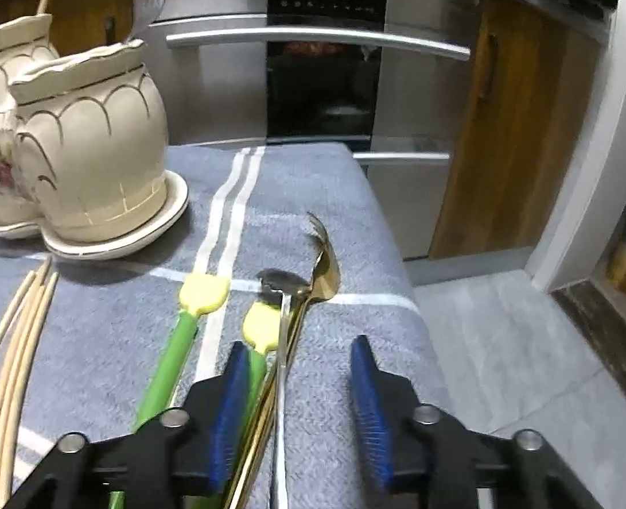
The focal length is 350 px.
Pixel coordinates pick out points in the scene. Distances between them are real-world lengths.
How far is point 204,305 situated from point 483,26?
27.03 inches

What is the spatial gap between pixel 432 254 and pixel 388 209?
0.211 metres

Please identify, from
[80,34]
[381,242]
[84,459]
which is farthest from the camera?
[80,34]

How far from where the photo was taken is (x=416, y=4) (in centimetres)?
47.3

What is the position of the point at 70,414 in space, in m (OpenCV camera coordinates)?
(-0.101, 0.067, 0.111)

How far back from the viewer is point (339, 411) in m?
0.127

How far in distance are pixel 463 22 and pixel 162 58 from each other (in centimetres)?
52.2

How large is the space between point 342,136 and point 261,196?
0.407 metres

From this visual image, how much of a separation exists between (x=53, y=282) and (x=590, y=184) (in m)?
1.075

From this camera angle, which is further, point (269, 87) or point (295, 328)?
point (269, 87)

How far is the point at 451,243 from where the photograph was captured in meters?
0.852

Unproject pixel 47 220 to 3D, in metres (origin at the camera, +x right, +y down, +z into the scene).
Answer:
(-0.166, -0.022, 0.176)

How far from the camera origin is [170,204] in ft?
0.649

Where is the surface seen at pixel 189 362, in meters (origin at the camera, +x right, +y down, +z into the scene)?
(-0.053, 0.046, 0.139)

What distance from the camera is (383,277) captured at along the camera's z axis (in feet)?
0.622

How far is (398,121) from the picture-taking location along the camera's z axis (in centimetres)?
61.1

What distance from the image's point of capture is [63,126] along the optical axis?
0.123m

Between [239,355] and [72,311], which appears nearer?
[239,355]

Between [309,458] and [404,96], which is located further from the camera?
[404,96]

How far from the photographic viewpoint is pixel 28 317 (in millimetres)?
146

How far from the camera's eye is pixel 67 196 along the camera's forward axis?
14.2cm

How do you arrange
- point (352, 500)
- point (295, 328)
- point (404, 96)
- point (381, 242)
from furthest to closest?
1. point (404, 96)
2. point (381, 242)
3. point (295, 328)
4. point (352, 500)

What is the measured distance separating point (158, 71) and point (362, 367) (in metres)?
0.531
